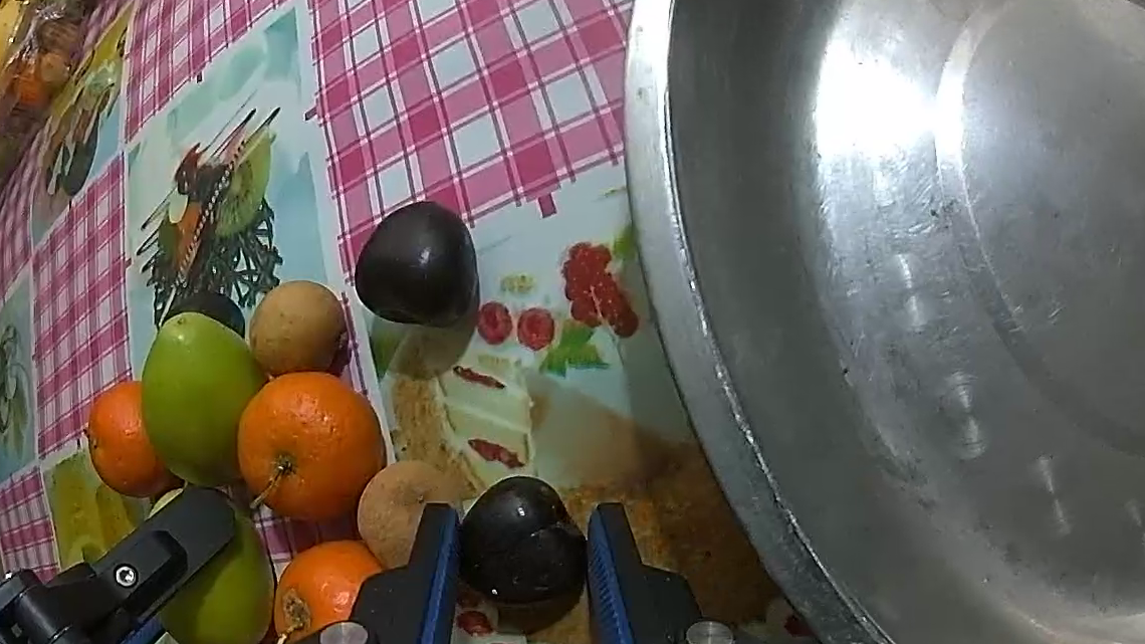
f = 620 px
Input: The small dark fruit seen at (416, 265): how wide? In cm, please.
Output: 2.7 centimetres
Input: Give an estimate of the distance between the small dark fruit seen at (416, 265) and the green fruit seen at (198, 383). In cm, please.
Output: 6.6 centimetres
